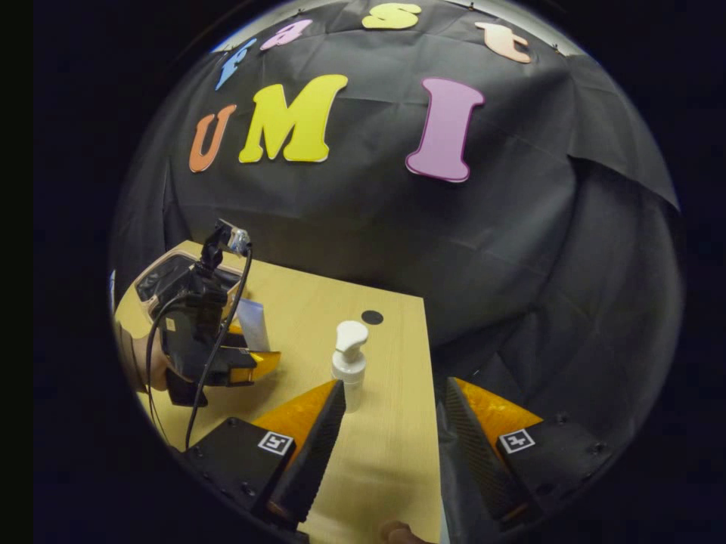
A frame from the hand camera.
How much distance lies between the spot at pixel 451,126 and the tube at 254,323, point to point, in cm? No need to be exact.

61 centimeters

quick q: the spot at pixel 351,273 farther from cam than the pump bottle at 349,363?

Yes

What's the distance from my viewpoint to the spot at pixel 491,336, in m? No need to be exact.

0.75 meters

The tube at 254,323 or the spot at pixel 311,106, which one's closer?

The tube at 254,323

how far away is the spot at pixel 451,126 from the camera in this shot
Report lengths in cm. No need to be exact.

44 centimeters

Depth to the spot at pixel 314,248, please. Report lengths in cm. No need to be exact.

70 centimeters

